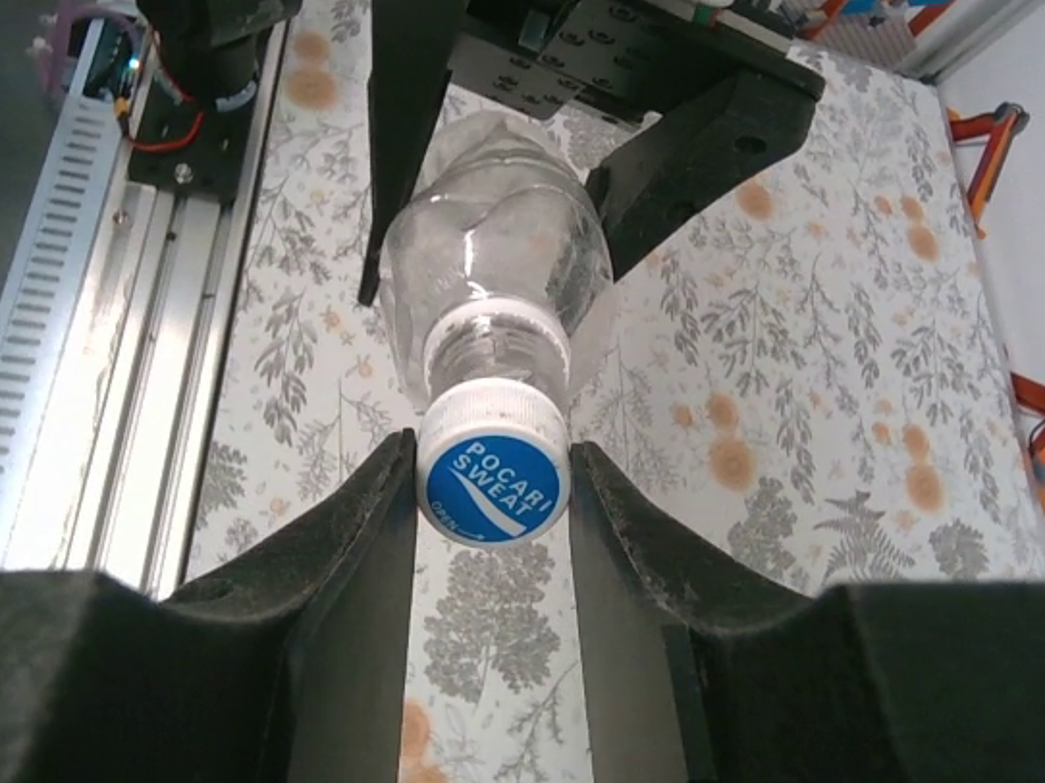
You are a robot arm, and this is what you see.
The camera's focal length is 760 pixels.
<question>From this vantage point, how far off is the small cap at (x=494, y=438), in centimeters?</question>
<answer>Roughly 13.4cm.</answer>
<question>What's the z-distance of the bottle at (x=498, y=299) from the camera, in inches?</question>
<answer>Roughly 6.5in.</answer>
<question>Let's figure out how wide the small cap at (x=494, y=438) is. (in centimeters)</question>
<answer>Roughly 2.7cm.</answer>
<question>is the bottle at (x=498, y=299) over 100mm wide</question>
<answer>No.</answer>
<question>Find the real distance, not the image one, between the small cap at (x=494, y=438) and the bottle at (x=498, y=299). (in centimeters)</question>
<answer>Roughly 4.2cm.</answer>
